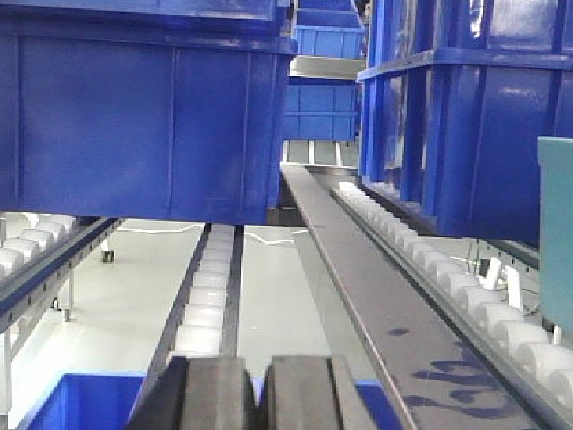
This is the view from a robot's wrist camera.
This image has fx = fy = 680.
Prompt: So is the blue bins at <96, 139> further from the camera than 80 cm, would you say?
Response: No

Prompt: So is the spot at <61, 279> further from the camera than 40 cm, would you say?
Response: Yes

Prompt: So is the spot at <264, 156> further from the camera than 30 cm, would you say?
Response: Yes

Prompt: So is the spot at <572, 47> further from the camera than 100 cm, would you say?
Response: No

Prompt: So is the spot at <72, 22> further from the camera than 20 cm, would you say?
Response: Yes

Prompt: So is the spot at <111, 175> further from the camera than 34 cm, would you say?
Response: Yes

